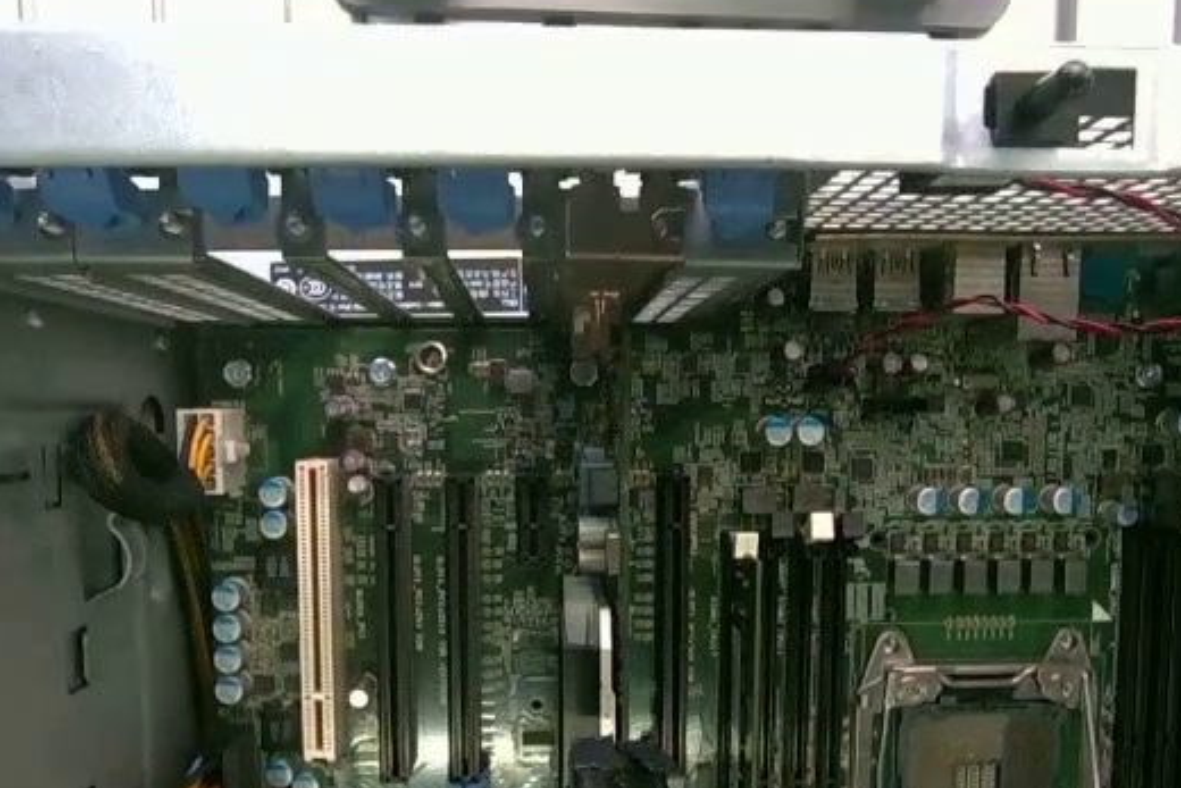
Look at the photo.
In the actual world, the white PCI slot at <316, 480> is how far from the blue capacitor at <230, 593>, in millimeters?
42 mm
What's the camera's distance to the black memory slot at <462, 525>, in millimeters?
257 mm
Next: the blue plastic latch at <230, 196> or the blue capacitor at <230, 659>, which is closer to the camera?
the blue plastic latch
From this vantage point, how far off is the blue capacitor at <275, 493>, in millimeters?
254 mm
